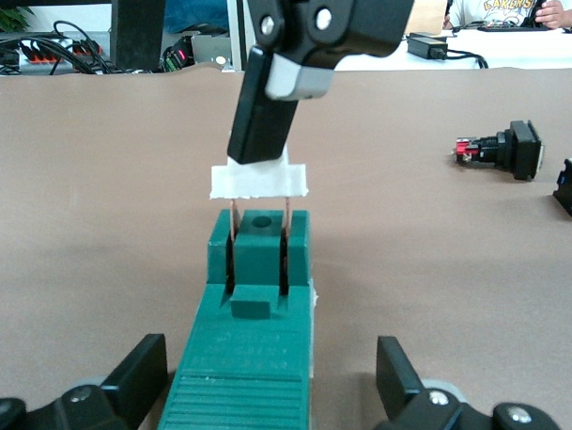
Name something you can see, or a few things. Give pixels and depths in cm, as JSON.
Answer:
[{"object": "lever", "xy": [259, 182], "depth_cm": 14.8}, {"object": "load switch", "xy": [257, 263], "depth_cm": 14.4}]

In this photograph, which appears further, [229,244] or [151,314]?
[151,314]

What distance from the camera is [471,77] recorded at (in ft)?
1.895

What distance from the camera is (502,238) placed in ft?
0.727

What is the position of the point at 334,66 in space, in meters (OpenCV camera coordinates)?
(0.017, -0.052, 0.127)

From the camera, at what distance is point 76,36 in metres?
0.707

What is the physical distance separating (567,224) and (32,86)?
0.711m

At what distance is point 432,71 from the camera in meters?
0.624

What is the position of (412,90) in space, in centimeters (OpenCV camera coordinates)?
(18.2, -17.8, 51.9)

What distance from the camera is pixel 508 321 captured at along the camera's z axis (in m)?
0.167

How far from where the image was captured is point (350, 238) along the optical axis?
8.86 inches

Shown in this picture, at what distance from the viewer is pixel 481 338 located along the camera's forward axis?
15.9cm

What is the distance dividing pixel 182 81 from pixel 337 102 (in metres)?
0.263

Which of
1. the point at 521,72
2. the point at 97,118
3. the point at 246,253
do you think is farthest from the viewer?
the point at 521,72

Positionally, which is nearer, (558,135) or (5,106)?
(558,135)

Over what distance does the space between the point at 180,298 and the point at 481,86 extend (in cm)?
54.0

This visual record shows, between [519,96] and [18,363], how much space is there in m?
0.586

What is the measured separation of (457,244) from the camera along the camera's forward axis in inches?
8.58
